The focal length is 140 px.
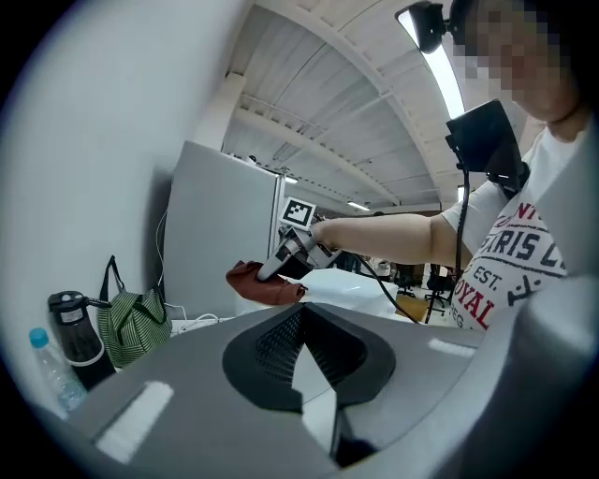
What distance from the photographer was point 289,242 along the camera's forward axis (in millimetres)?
287

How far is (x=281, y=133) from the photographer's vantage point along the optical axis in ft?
6.444

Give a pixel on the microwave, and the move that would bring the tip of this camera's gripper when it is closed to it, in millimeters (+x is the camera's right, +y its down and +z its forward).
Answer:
[346,285], offset (132, 91, 291)

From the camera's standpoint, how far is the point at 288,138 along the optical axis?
6.812 feet

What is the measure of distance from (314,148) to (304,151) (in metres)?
0.355

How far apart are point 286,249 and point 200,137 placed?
1.333 metres

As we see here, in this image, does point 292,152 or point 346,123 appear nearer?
point 346,123

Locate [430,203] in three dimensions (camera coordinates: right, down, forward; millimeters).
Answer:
(4106, -1094, 3473)

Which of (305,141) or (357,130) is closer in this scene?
(357,130)

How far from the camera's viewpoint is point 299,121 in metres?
1.814

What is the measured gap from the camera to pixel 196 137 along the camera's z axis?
865 millimetres

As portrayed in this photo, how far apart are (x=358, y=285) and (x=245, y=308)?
1.087 ft

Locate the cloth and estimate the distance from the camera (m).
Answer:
(257,282), 0.274 m

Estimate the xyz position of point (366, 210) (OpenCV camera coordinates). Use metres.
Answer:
(2.244, -0.950, 4.487)

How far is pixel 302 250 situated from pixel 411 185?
446.6cm

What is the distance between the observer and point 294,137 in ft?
6.741

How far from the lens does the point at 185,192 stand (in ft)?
1.500

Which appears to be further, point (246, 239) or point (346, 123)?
point (346, 123)

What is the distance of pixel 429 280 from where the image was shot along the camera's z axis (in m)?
2.616
